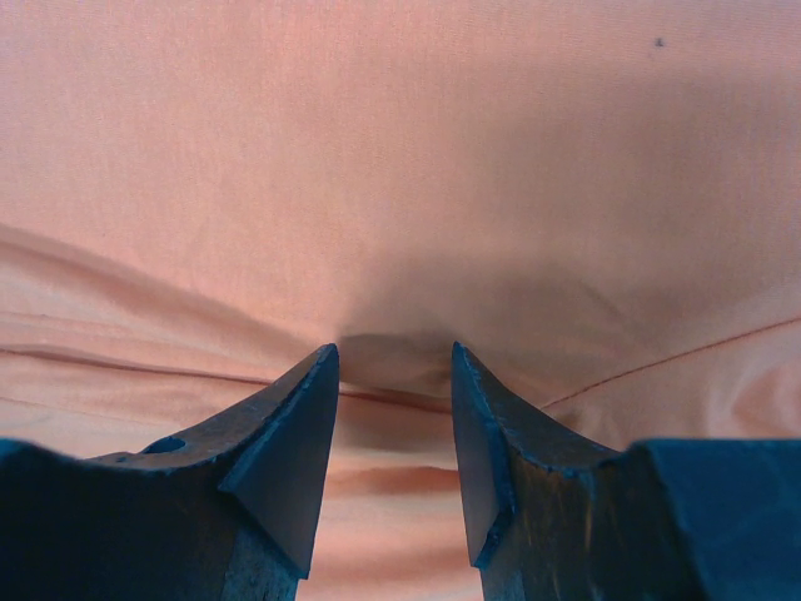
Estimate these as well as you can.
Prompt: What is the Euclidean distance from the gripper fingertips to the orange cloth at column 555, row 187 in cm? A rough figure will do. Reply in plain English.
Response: Measured from the fingertips, the orange cloth is 7 cm away.

